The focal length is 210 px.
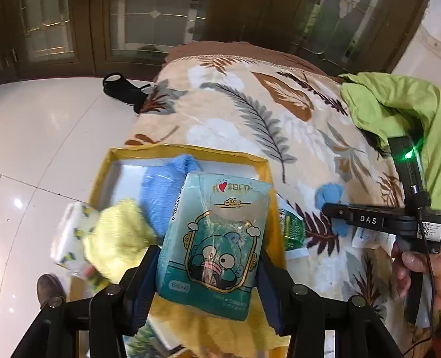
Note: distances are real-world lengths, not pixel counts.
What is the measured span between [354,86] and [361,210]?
0.49m

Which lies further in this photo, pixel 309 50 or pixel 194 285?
pixel 309 50

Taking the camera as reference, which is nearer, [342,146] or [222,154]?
[222,154]

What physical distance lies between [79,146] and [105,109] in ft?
0.82

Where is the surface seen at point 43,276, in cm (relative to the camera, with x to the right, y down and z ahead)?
(-52.3, 27.8, 39.6)

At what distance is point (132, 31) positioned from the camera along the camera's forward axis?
32.49 inches

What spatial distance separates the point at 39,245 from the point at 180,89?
26.11 inches

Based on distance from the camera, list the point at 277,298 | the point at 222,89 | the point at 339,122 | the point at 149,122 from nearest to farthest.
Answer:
the point at 277,298 < the point at 149,122 < the point at 222,89 < the point at 339,122

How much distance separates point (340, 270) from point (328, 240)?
0.05 meters

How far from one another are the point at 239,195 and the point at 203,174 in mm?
25

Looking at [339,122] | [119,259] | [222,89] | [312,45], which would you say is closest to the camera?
[119,259]

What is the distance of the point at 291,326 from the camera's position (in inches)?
2.32

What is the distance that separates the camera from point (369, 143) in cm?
43.2

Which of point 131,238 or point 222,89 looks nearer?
point 131,238

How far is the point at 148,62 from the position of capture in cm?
98.4

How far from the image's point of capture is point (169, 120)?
0.990 feet

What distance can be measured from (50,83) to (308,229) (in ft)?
5.22

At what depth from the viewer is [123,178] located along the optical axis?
0.748ft

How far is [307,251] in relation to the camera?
0.773 ft

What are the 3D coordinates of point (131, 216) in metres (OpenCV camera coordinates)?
(-0.069, 0.028, 0.149)

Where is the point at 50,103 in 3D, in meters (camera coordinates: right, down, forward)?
(-0.950, -0.462, 0.830)

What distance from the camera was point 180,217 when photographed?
109 millimetres

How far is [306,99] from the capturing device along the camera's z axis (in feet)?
1.35
